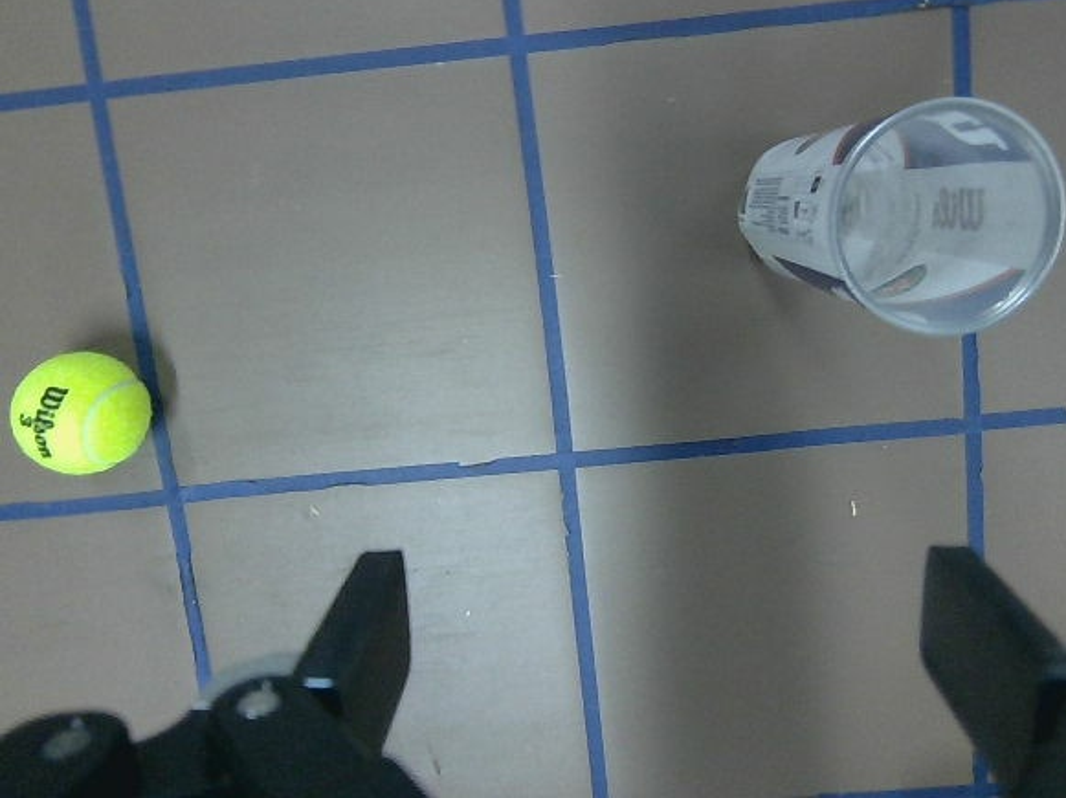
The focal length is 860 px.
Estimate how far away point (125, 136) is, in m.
0.477
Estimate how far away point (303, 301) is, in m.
0.491
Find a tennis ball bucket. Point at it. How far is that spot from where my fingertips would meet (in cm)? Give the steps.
Where the fingertips would meet: pixel (664, 563), depth ≈ 15.9 cm
Tennis ball bucket: pixel (923, 211), depth ≈ 36.6 cm
Ahead = object depth − fingertip depth = 36.6 − 15.9 = 20.7 cm
Right of the fingertips ≈ 12.6 cm
Down from the fingertips ≈ -10.0 cm
Distance = √(ahead² + right² + down²) = √(20.7² + 12.6² + (-10.0)²) = 26.2 cm
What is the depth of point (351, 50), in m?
0.468
